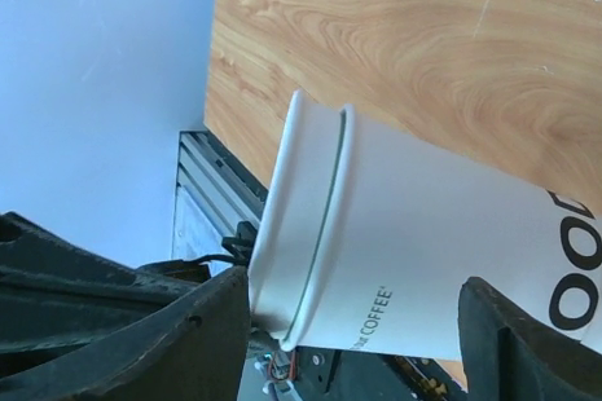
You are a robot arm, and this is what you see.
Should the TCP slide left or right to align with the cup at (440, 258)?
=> right
